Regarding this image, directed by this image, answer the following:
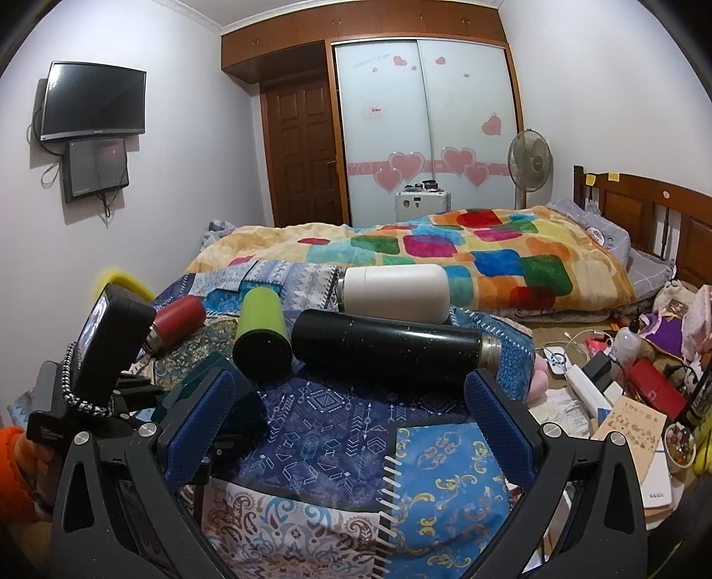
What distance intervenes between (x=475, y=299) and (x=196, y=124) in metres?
2.23

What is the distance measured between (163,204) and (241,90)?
1.75 metres

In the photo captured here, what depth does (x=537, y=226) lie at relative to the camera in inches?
32.53

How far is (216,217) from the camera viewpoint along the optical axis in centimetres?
200.9

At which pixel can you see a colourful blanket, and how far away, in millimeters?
(467, 254), 762 millimeters

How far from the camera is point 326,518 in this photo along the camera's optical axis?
0.14m

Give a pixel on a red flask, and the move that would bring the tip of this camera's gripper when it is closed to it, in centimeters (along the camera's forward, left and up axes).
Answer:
(177, 319), offset (24.4, 26.9, -0.1)

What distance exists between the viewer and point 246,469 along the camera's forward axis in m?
0.17

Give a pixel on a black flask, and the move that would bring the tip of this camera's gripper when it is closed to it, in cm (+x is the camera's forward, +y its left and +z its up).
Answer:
(387, 345), offset (11.4, -3.4, -0.8)

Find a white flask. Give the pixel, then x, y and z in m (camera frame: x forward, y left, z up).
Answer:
[394, 290], at (0.330, -0.056, 0.006)

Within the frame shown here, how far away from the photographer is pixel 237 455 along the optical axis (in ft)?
0.61

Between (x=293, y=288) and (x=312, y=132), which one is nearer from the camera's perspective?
(x=293, y=288)

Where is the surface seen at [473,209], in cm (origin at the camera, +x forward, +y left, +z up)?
(106.8, -54.5, 37.1)

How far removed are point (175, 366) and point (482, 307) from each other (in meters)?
0.66

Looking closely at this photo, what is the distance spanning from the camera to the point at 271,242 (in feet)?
3.11

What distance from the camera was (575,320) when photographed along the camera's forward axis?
0.59 metres

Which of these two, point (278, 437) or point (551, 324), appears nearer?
point (278, 437)

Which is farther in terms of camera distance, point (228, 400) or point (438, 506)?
point (438, 506)

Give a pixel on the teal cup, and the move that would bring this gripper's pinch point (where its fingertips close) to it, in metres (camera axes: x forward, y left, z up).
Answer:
[248, 403], offset (0.065, 0.079, -0.048)

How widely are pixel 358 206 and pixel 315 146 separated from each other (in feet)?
3.19

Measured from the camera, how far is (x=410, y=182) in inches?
79.87

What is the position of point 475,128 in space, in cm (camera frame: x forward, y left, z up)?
(173.7, -101.9, 133.6)

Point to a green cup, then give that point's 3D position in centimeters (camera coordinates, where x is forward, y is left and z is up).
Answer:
(260, 334), at (26.9, 8.8, -4.0)
